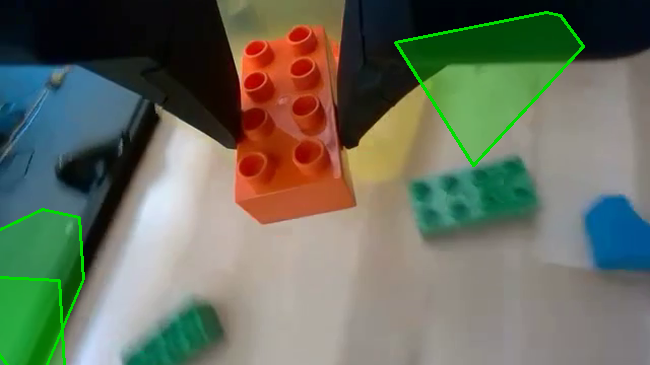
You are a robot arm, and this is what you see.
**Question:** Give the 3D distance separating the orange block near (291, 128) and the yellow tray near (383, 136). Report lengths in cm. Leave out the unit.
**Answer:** 15.6

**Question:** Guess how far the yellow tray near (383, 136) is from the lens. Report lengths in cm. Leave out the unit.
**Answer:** 24.1

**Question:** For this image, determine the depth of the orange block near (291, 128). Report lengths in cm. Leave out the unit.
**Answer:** 9.5

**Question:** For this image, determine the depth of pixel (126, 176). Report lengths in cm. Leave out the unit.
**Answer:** 31.9

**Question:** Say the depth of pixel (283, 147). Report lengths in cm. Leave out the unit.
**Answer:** 9.3

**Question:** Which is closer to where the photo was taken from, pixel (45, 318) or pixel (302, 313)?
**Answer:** pixel (302, 313)

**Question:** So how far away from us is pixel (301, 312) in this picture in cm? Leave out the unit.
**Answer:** 21.1

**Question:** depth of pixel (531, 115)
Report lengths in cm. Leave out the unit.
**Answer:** 20.9

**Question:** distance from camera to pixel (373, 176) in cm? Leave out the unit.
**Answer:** 23.1

